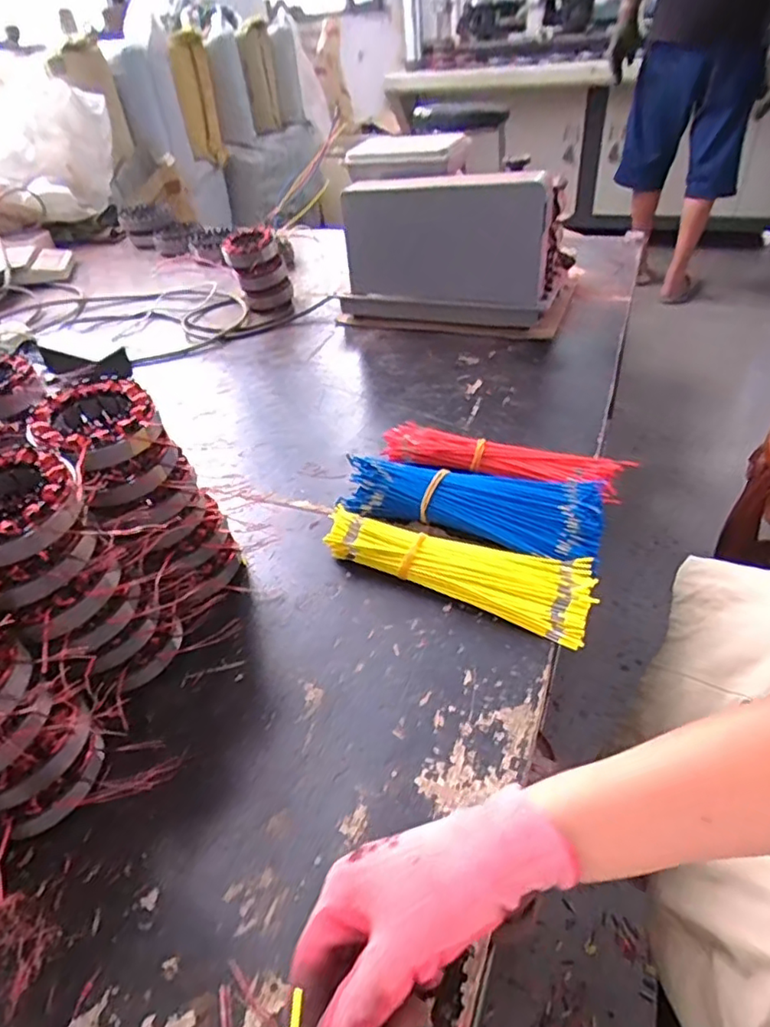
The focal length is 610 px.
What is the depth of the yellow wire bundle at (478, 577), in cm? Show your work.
Edge pixels: (334, 509), (592, 609)
Real size ≈ 24.5 cm
Size in pixels = √((592 - 334)² + (609 - 509)²) = 277 px
Depth = focal length · real size / size in pixels = 610 · 24.5 / 277 = 54.0 cm
